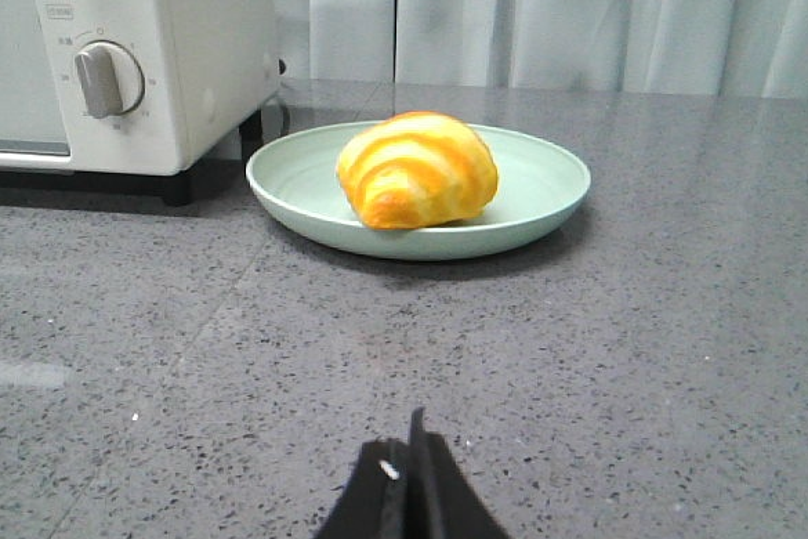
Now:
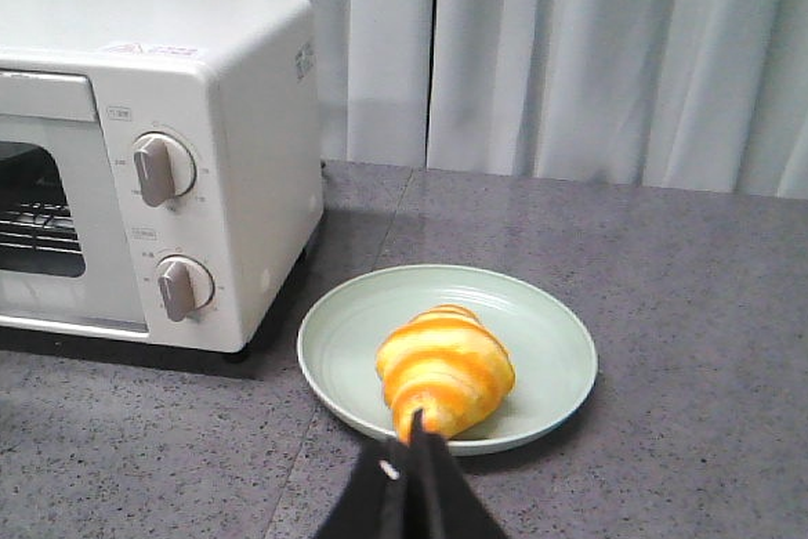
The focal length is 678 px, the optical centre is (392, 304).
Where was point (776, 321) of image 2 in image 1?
[780, 172]
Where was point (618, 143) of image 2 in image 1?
[595, 45]
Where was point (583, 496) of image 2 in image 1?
[583, 293]
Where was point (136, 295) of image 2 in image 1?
[54, 105]
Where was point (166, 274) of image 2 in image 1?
[83, 51]
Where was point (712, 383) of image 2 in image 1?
[718, 213]
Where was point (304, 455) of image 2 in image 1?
[254, 269]
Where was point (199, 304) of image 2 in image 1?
[127, 106]
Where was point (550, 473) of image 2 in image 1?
[543, 278]
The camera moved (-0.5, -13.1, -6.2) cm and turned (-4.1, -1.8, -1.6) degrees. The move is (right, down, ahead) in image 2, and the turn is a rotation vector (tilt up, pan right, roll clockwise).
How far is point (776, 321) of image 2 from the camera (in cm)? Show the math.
Same point in image 1: (780, 172)
Lens distortion: small
With the camera's turn undone = (780, 172) rotated by (4.1, 1.8, 1.6) degrees = (820, 129)
Shift in y = 129 - 321 = -192 px
Pixels from centre = 129 - 304 = -175 px
Depth = (focal length · move down - pixels from centre · move ahead) / shift = (678 · (-13.1) - (-175) · (-6.2)) / (-192) = (-8881.8 - 1085) / (-192) = -9966.8 / (-192) = 51.9 cm
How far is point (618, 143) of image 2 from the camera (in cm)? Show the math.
Same point in image 1: (595, 45)
Lens distortion: small
With the camera's turn undone = (595, 45) rotated by (4.1, 1.8, 1.6) degrees = (633, -9)
Shift in y = -9 - 143 = -152 px
Pixels from centre = -9 - 304 = -313 px
Depth = (focal length · move down - pixels from centre · move ahead) / shift = (678 · (-13.1) - (-313) · (-6.2)) / (-152) = (-8881.8 - 1940.6) / (-152) = -10822.4 / (-152) = 71.2 cm
